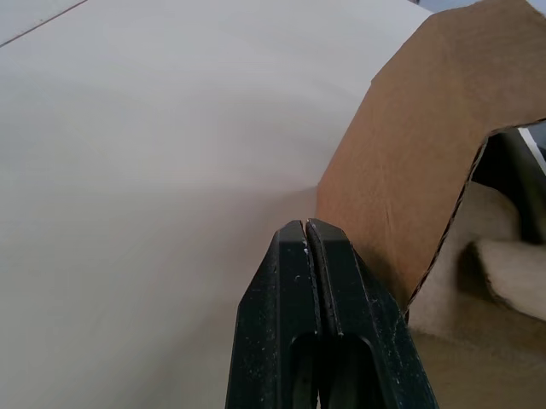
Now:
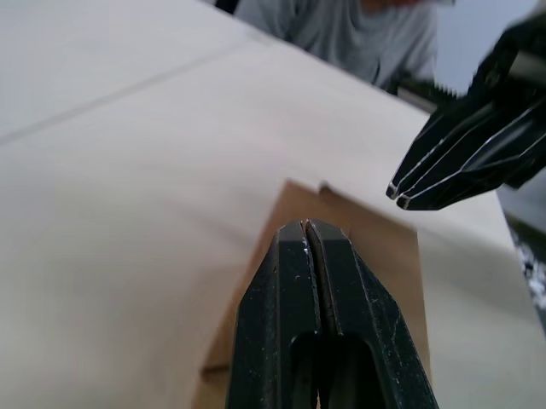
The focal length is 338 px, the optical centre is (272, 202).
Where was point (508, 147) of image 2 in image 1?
moved
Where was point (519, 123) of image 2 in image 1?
out of view
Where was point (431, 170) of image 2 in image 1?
moved
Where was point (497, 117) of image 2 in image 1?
out of view
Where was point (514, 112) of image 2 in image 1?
out of view
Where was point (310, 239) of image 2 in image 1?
on the gripper
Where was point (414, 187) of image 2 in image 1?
moved
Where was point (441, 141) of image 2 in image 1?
moved
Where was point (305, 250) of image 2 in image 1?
on the gripper
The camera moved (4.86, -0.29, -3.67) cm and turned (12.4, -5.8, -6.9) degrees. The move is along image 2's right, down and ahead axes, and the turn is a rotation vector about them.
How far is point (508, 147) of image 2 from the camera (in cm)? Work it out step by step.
In image 1: it moved, so can't triangulate
Depth by eye ≈ 11.2 cm
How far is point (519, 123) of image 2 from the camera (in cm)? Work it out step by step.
In image 1: out of view, so can't triangulate
Depth by eye ≈ 11.6 cm
